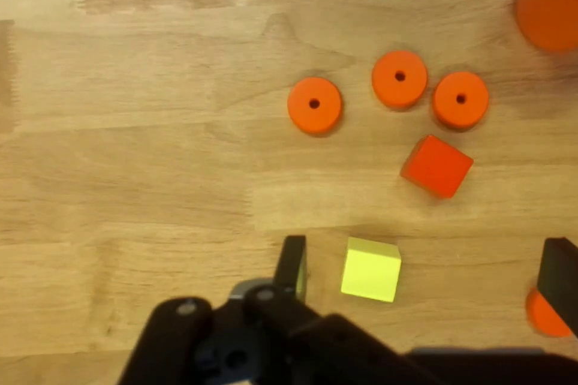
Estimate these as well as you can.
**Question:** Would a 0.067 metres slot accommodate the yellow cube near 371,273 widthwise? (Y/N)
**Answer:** Y.

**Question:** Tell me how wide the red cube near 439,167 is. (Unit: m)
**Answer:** 0.035

